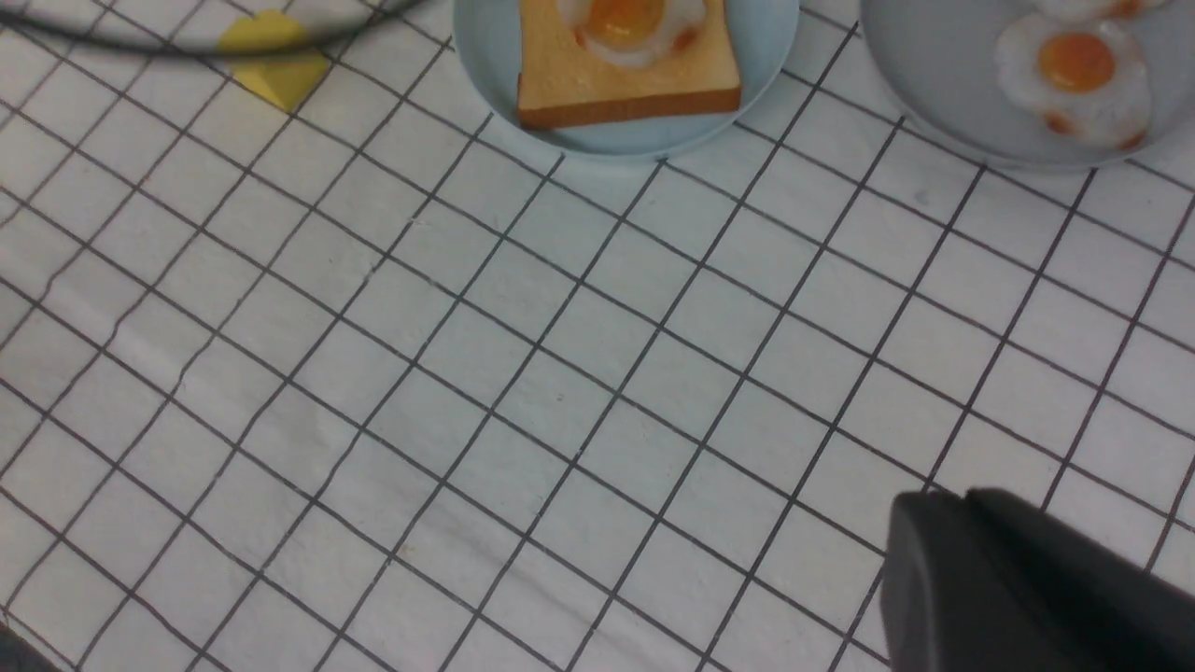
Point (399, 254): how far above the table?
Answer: roughly 0.000 m
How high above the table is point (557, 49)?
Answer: roughly 0.026 m
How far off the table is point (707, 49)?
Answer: roughly 0.026 m
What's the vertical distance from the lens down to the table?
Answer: roughly 0.398 m
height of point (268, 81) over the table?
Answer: roughly 0.025 m
